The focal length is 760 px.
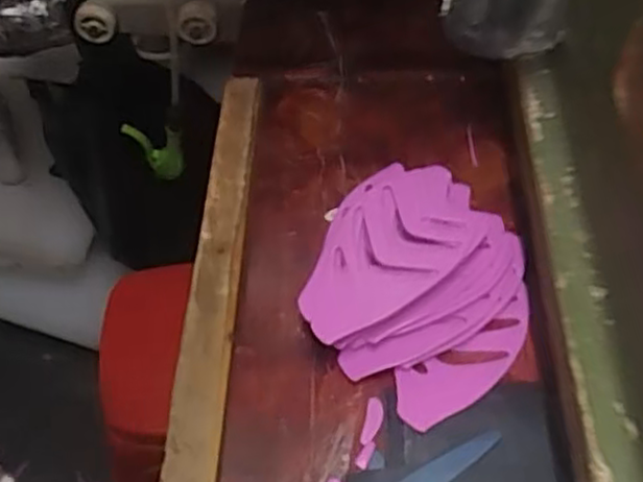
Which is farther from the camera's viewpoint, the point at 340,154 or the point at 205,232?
the point at 340,154

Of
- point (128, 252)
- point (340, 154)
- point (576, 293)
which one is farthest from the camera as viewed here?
point (128, 252)

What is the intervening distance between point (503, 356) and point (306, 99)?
0.28 meters

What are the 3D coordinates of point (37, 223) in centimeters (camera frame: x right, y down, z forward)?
(-53.0, -3.2, 136.6)

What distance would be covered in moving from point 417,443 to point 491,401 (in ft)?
0.18

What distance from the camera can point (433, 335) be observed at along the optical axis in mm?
496

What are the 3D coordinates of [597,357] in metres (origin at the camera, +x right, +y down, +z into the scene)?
(0.138, 0.058, 0.403)

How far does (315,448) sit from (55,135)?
0.88m

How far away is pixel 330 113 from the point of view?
2.116ft

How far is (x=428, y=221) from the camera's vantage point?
512 mm

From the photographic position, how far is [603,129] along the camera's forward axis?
0.46 meters

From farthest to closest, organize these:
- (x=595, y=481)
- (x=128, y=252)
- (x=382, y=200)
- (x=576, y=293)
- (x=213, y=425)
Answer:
(x=128, y=252), (x=382, y=200), (x=213, y=425), (x=576, y=293), (x=595, y=481)

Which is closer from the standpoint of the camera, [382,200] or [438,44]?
[382,200]

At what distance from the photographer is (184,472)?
448 millimetres

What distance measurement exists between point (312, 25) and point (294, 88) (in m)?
0.10

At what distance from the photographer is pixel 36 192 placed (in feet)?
4.59

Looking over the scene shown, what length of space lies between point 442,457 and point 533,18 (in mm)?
270

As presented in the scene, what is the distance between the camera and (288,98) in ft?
2.15

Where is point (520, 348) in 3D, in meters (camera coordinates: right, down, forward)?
(0.127, 0.069, 0.509)

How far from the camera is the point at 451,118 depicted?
625 mm

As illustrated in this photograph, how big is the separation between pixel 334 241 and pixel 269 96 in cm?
19.2

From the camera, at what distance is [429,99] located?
64.8cm

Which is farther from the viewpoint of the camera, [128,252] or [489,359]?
[128,252]
